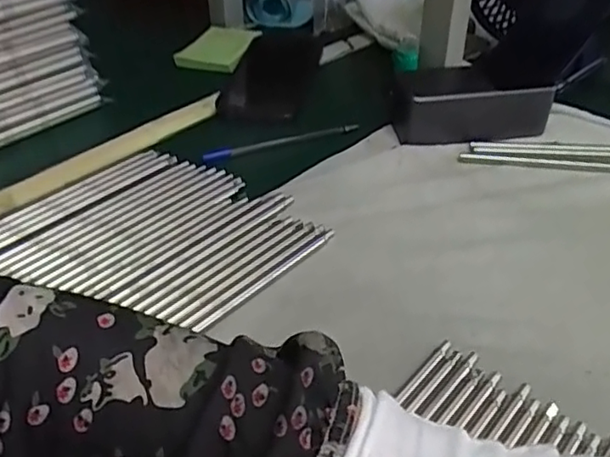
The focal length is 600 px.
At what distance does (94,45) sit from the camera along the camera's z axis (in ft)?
1.846

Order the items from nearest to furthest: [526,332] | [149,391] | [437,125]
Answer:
1. [149,391]
2. [526,332]
3. [437,125]

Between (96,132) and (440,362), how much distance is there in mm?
429

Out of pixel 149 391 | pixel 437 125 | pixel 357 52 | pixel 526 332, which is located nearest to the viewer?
pixel 149 391

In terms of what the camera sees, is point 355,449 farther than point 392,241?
No

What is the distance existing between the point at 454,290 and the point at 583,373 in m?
0.090

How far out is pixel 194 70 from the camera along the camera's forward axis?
674 mm

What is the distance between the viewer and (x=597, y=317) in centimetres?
36.6

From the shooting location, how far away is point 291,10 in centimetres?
77.7

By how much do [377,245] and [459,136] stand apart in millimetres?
162

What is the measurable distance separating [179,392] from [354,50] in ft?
1.804

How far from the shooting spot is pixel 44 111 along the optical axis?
0.574 metres

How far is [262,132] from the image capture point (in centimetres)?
53.9

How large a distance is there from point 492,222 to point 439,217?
0.038 metres

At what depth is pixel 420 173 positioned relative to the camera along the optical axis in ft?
1.586

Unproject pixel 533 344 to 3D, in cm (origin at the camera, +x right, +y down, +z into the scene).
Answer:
(13.3, 6.7, 34.9)

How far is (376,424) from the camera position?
0.817 ft

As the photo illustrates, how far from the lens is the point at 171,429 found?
0.234 meters

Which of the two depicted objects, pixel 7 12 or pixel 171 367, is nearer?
pixel 171 367

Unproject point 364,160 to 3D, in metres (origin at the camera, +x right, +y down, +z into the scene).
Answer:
(0.048, -0.055, 0.488)

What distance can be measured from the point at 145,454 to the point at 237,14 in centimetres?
67.9

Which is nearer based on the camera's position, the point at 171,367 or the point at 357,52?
the point at 171,367

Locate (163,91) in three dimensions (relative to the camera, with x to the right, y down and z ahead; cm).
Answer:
(-15.3, -14.8, 65.1)
